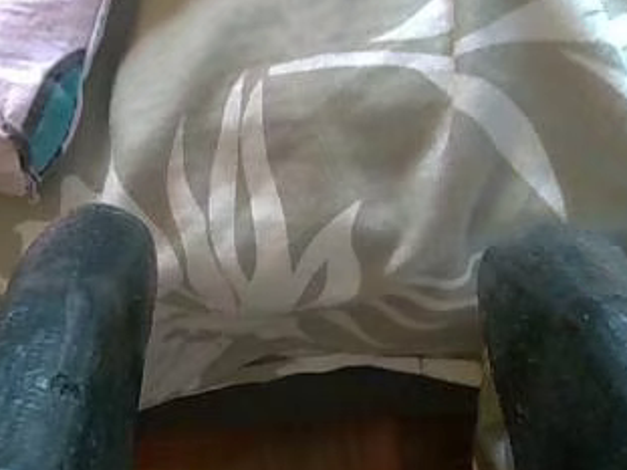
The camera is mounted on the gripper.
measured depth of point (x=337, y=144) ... 23 centimetres.
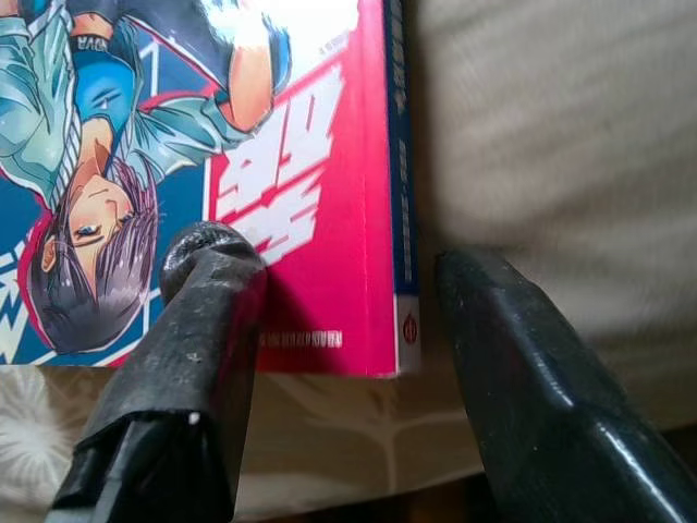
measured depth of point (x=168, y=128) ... 12 centimetres.
